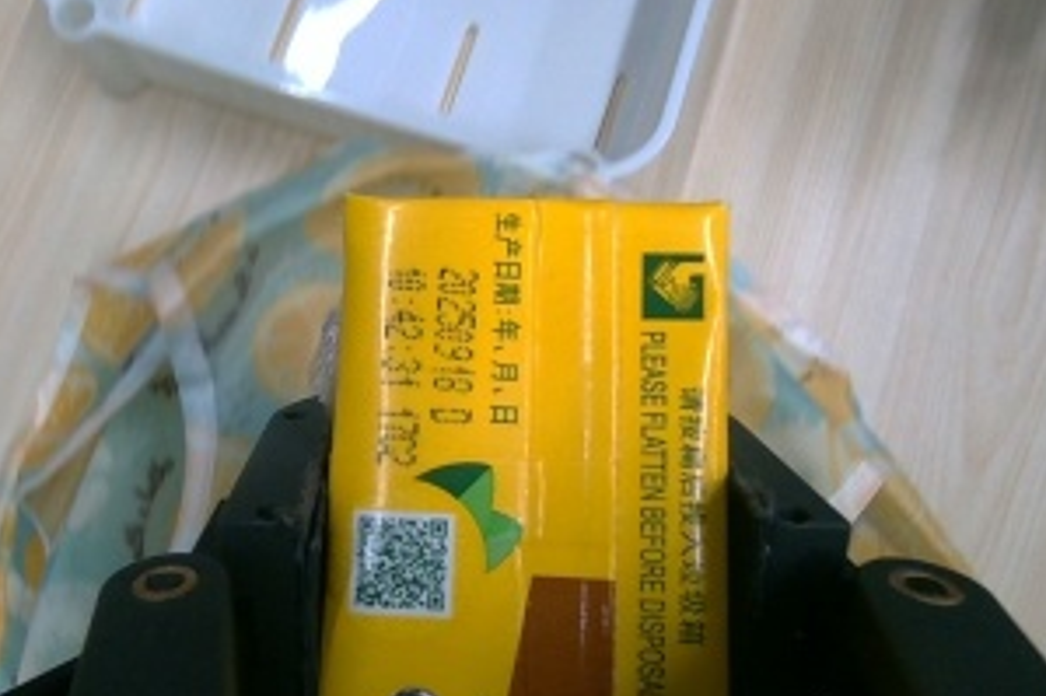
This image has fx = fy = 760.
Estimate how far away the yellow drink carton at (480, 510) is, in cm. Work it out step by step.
Real size ≈ 4.2 cm
Edge pixels: (330, 510), (725, 510)
Size in pixels = 725 - 330 = 395 px
Depth = focal length × real size / size in pixels = 760 × 4.2 / 395 = 8.1 cm
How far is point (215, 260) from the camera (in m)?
0.174
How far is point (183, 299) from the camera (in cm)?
17.0
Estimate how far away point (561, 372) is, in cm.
8.1
